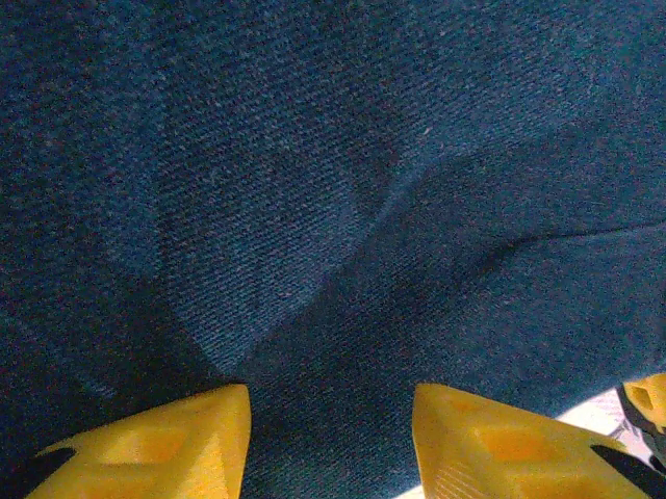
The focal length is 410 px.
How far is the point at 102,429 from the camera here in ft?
0.223

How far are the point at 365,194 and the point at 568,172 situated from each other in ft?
0.213

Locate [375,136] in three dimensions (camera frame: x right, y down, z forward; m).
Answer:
(0.009, -0.022, 0.079)

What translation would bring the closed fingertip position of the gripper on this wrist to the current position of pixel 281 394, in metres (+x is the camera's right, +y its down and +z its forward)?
(-0.011, -0.002, 0.000)

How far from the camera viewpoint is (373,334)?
10.0 cm

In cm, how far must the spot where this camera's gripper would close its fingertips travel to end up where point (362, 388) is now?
1.0

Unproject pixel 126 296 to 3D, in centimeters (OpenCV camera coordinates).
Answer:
(-3.5, 0.8, 7.2)

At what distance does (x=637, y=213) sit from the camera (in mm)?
126

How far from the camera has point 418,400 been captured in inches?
3.41

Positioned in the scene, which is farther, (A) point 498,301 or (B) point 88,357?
(A) point 498,301

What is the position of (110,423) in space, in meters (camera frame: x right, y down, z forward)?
(-0.040, 0.032, 0.075)

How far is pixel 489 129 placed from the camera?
0.301ft

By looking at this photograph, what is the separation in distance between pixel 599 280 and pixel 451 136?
7.5 centimetres

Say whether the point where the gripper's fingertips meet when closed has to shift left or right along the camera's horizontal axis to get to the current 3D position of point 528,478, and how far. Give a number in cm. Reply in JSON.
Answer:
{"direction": "right", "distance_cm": 2.8}

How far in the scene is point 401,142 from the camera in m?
0.082

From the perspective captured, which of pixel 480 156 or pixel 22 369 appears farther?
pixel 480 156

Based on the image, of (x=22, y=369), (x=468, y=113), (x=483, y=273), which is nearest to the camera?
(x=22, y=369)

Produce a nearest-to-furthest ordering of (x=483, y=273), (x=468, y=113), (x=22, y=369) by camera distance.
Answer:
(x=22, y=369), (x=468, y=113), (x=483, y=273)

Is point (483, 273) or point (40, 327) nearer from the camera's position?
point (40, 327)

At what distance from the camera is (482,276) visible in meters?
0.107

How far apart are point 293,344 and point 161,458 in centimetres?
3.4

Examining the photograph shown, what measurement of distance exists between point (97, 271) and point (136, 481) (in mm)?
34

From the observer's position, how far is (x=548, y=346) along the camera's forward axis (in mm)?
116

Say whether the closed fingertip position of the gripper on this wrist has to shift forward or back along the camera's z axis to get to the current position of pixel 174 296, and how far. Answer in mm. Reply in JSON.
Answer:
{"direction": "back", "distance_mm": 19}

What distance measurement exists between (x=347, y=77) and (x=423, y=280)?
2.08 inches

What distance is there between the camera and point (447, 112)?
8.5 centimetres

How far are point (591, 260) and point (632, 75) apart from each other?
0.168 feet
